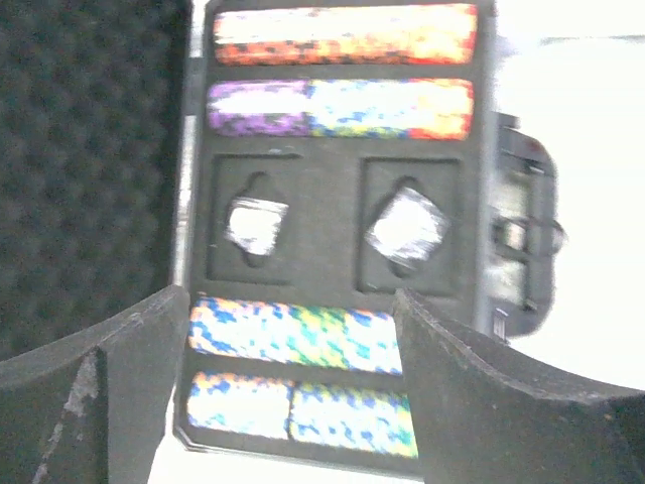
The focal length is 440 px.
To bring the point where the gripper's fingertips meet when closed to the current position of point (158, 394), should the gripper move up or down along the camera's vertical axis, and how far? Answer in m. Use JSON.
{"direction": "down", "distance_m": 0.025}

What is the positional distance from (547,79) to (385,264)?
19.0 cm

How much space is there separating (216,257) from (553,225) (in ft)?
0.786

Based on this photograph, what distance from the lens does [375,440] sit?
0.274 metres

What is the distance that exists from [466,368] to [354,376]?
0.711ft

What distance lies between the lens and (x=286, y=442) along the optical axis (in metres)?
0.294

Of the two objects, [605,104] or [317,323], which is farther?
[605,104]

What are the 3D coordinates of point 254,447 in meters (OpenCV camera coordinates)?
(-0.047, 0.141, 0.298)

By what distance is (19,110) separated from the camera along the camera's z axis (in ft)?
0.700

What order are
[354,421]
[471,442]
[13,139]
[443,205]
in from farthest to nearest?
[443,205] → [354,421] → [13,139] → [471,442]

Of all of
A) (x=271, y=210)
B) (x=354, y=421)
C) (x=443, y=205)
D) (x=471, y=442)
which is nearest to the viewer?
(x=471, y=442)

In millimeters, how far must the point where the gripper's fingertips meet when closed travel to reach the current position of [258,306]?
151

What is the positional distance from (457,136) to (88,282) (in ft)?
0.815

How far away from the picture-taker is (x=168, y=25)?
0.307 meters

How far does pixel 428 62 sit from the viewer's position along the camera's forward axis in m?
0.292

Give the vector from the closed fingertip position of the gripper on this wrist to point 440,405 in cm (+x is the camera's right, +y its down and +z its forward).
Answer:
(3.9, 1.9, -4.9)

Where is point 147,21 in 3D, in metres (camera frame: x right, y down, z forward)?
(-0.119, -0.150, 0.290)

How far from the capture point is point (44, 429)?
0.068 metres

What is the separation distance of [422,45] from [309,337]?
7.93 inches

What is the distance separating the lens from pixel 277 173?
316 millimetres

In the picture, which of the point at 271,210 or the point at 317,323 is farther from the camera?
the point at 271,210

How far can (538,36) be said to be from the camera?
0.326 metres

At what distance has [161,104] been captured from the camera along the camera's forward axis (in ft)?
1.006

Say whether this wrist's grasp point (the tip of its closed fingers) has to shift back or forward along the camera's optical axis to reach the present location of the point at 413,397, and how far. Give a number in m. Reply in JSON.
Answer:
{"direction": "back", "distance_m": 0.025}

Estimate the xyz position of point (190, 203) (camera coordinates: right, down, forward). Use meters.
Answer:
(-0.095, -0.028, 0.310)

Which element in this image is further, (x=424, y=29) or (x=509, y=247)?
(x=509, y=247)
